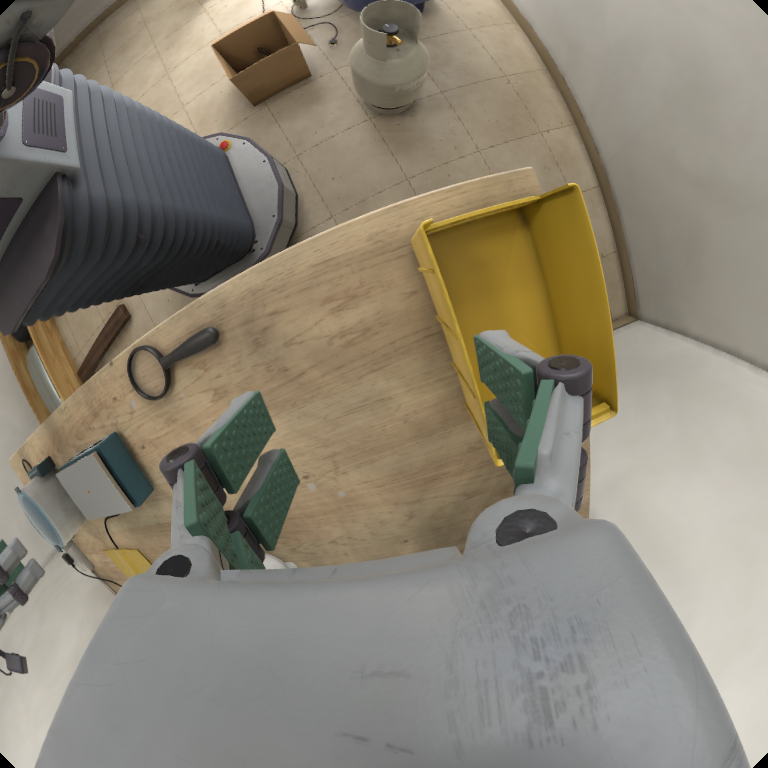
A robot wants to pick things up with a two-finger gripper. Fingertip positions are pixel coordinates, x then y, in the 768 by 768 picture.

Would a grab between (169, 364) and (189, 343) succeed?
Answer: No

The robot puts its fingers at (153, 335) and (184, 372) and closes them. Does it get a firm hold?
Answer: Yes

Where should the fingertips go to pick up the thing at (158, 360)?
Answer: [[158, 340], [180, 370]]

